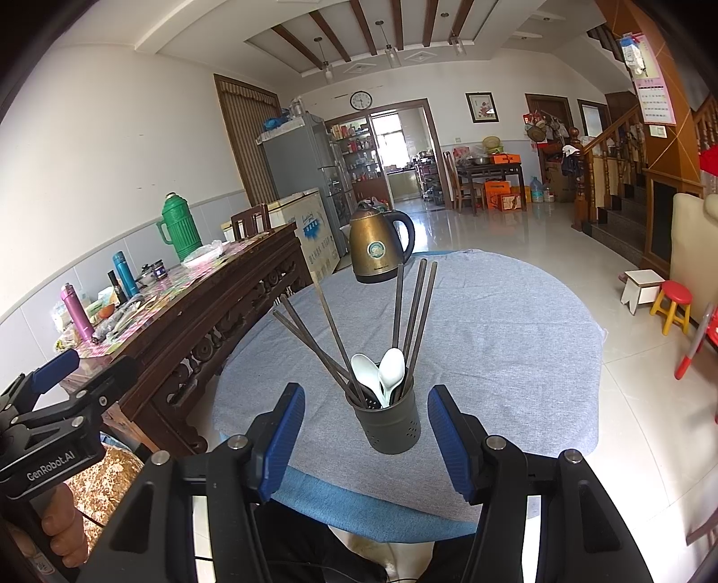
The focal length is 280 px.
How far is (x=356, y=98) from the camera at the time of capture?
142.70 inches

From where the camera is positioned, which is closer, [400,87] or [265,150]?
[265,150]

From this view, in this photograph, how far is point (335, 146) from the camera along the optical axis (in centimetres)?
371.7

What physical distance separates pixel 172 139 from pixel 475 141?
4404 millimetres

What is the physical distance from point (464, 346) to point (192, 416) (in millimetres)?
661

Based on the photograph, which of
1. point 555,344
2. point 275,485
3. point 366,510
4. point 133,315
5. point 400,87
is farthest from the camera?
point 400,87

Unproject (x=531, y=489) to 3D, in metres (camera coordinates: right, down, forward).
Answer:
(0.054, 0.056, 0.064)

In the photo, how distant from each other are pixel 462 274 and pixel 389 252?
0.727ft

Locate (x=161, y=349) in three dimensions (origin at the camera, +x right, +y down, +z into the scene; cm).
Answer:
(-43.6, 7.3, 47.8)

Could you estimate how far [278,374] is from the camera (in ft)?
1.82

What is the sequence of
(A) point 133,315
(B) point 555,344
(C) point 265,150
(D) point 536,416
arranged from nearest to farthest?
(D) point 536,416, (B) point 555,344, (A) point 133,315, (C) point 265,150

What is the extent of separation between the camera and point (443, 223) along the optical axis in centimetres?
355.1

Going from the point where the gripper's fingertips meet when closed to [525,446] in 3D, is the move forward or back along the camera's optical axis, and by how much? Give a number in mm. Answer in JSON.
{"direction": "forward", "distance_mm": 148}

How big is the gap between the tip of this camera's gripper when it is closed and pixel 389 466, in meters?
0.24

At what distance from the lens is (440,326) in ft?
1.81

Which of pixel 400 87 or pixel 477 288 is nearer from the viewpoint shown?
pixel 477 288

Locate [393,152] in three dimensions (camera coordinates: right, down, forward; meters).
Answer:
(0.539, -2.936, 4.307)

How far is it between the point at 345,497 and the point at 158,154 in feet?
7.40

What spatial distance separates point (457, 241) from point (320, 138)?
2.07 metres

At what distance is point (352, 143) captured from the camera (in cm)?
416.0

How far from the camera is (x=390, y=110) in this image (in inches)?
145.38

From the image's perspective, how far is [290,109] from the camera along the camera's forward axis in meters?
2.47

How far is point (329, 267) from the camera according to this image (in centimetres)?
270.5

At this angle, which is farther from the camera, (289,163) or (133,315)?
(289,163)

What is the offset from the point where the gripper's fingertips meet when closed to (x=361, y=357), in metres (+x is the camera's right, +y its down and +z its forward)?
(-0.004, 0.012, 0.196)

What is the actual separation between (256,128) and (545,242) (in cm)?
351.3

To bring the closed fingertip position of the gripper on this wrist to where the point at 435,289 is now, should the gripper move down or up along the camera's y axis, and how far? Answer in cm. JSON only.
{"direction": "up", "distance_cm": 10.6}
